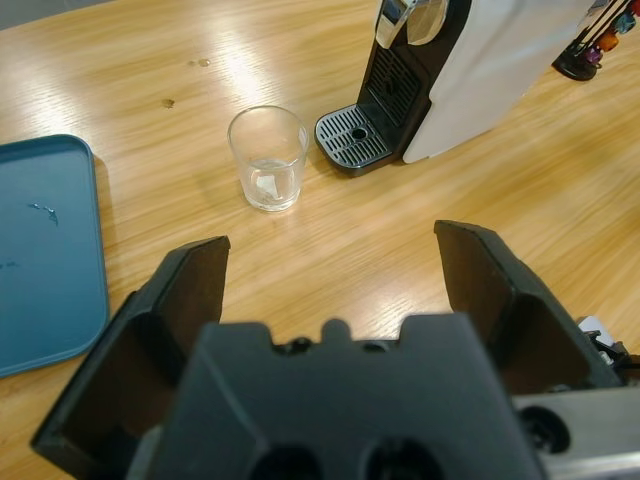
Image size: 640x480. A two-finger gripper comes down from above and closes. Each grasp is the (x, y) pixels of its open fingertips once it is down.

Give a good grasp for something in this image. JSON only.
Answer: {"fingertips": [[222, 146], [313, 150]]}

